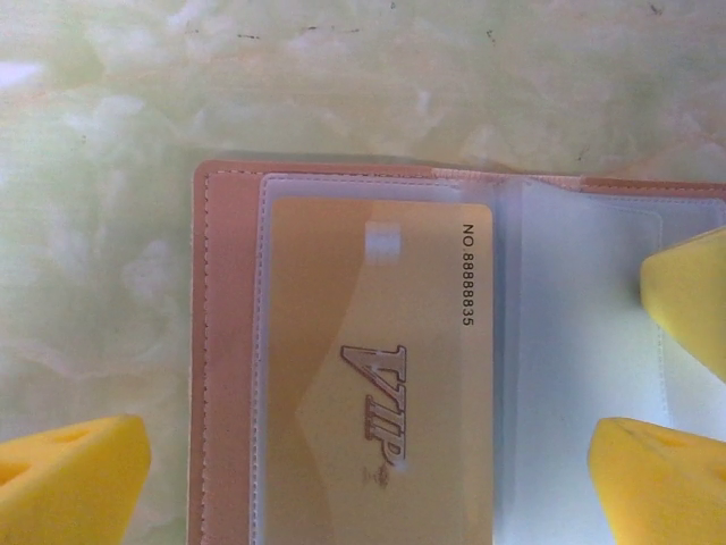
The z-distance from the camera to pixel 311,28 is 12 cm.
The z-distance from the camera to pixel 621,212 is 12 cm.
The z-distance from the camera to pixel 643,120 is 13 cm.
